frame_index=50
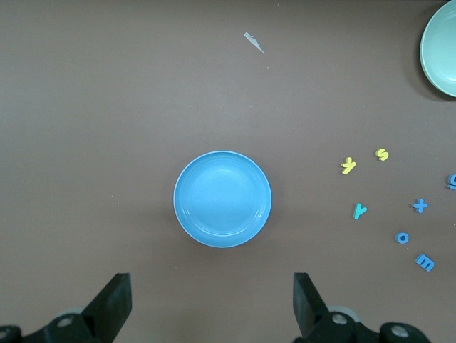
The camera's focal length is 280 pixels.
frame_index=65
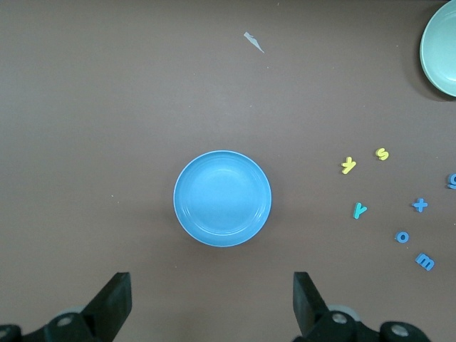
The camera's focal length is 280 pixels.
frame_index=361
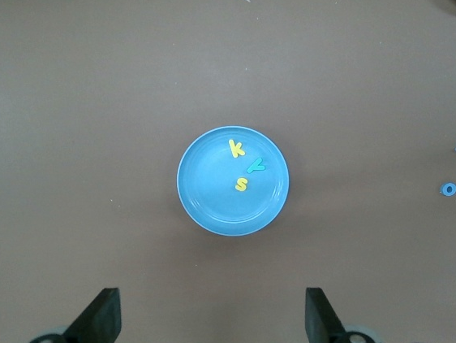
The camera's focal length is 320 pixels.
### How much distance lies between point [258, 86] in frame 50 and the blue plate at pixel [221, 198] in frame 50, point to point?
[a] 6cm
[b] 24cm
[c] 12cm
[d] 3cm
[b] 24cm

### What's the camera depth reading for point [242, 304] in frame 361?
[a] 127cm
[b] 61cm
[b] 61cm

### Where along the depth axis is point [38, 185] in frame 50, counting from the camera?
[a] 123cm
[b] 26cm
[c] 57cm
[c] 57cm

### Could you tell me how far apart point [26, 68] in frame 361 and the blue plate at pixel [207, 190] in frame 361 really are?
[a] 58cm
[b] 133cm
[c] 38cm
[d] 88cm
[c] 38cm

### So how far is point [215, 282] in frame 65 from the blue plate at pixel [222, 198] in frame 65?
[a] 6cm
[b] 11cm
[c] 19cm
[c] 19cm

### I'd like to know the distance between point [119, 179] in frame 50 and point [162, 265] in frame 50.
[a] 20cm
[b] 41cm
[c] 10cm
[a] 20cm

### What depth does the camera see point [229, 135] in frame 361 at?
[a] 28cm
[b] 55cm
[b] 55cm

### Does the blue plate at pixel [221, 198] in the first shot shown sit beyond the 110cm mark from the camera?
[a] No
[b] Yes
[a] No

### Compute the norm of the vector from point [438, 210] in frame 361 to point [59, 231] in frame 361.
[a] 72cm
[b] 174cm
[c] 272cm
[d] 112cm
[a] 72cm

